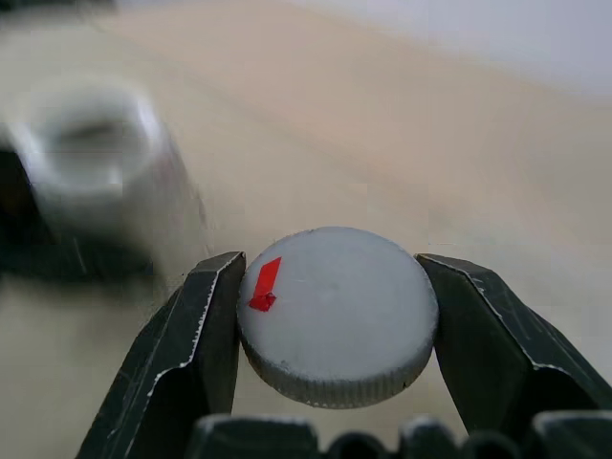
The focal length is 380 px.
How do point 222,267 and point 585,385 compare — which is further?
point 222,267

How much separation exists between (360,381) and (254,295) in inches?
1.17

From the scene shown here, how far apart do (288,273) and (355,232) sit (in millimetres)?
21

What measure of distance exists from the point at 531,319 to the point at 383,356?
2.8cm

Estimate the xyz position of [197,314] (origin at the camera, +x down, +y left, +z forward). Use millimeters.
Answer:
(15, 18, 67)

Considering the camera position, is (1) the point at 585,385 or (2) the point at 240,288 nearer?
(1) the point at 585,385

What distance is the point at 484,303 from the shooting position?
6.9cm

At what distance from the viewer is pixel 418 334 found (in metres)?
0.08

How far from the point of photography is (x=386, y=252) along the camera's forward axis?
94 millimetres

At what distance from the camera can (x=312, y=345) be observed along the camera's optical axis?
0.254 ft

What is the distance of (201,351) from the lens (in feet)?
0.20

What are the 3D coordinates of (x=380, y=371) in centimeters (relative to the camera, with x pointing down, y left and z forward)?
(2.8, -1.6, 7.4)

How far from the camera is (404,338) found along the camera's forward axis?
0.256 feet

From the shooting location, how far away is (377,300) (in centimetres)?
8.4

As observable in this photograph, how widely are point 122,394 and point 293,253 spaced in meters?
0.05

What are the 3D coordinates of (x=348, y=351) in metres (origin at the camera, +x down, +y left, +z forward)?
(0.025, -0.010, 0.077)

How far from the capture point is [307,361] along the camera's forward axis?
75mm

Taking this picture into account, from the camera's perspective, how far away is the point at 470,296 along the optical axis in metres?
0.07

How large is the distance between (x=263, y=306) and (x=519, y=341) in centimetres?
5.0
